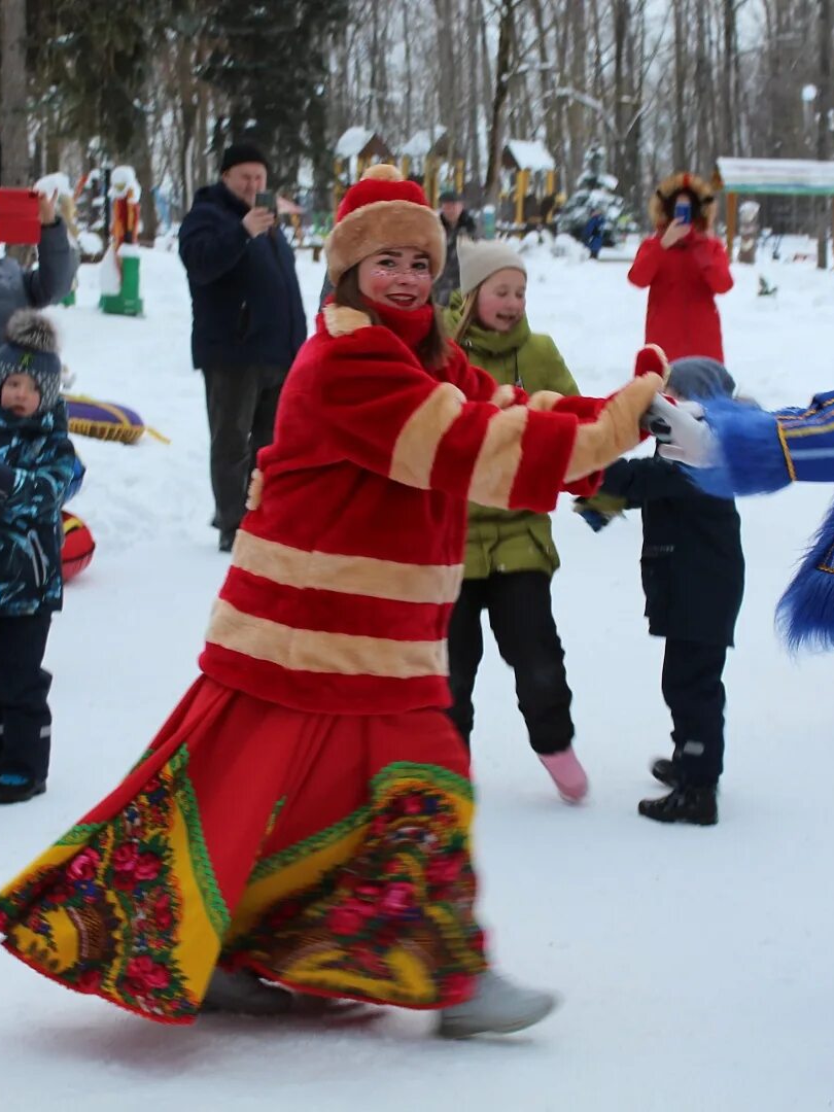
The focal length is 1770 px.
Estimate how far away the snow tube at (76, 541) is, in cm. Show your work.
Edges: (68, 511), (67, 582)
Actual span: about 35.7 cm
Span in pixels = sqrt((68 - 67)^2 + (582 - 511)^2) = 71 px
Distance = focal length * actual span / span in pixels = 1770 * 35.7 / 71 = 890.0 cm
